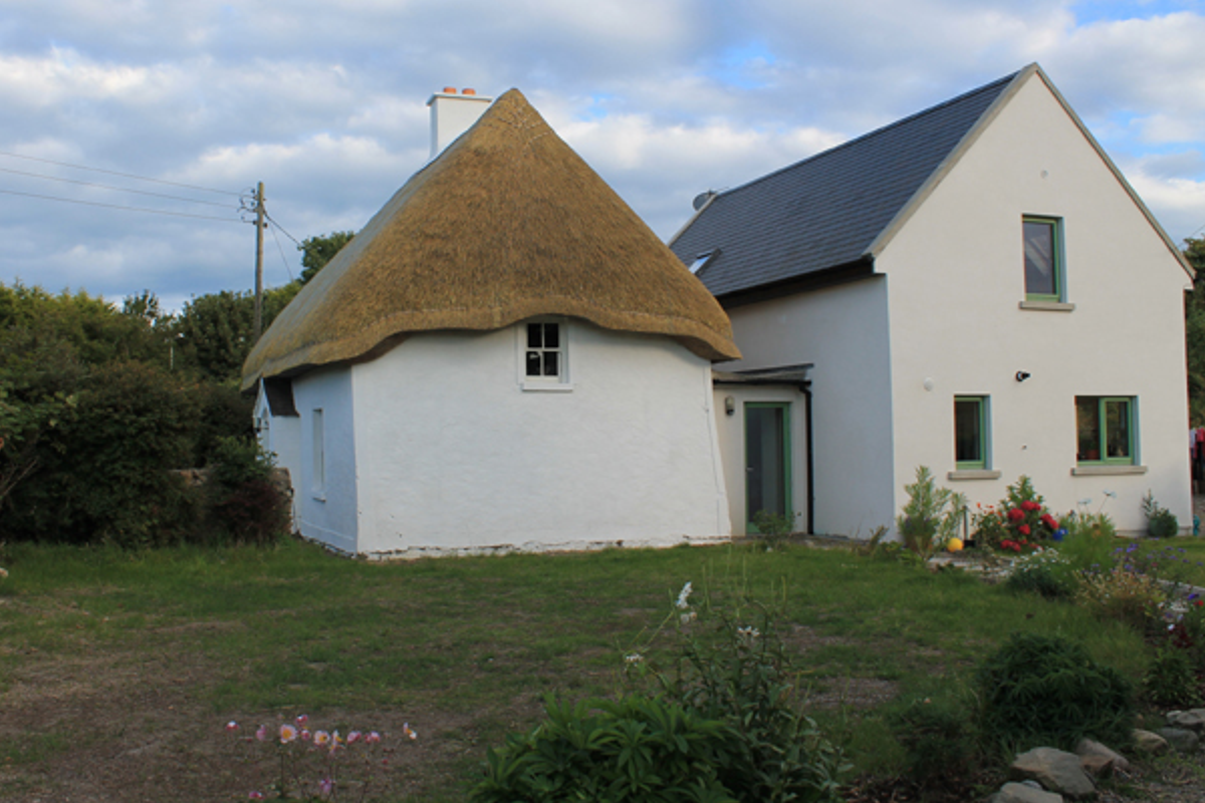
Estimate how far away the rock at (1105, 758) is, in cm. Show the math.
Edge pixels: (1077, 743), (1127, 771)
Actual size ~ 28.3 cm
Size in the image = sqrt((1127 - 1077)**2 + (771 - 743)**2) = 57 px
Focal length ~ 990 px
Depth = focal length * actual size / size in the image = 990 * 28.3 / 57 = 491.5 cm
